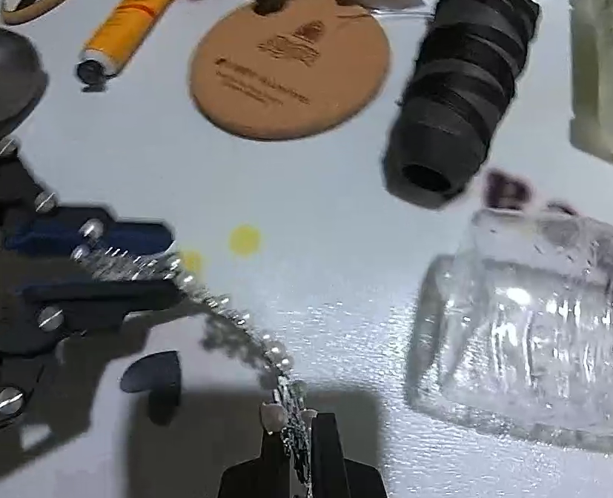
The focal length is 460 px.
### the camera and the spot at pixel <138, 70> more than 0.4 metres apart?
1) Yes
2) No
2)

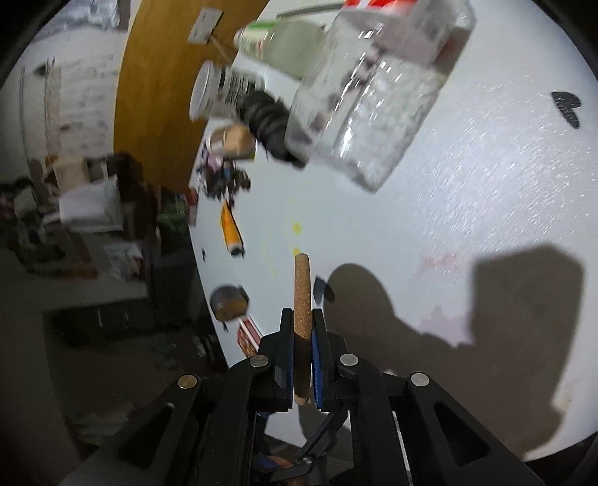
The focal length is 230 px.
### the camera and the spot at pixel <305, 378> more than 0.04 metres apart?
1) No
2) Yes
2)

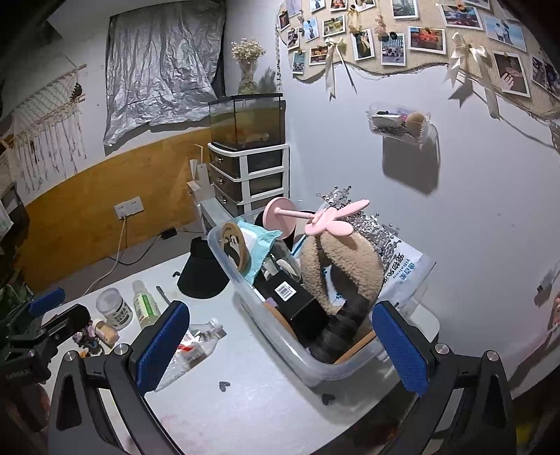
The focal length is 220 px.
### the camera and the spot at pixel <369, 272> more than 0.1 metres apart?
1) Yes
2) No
1)

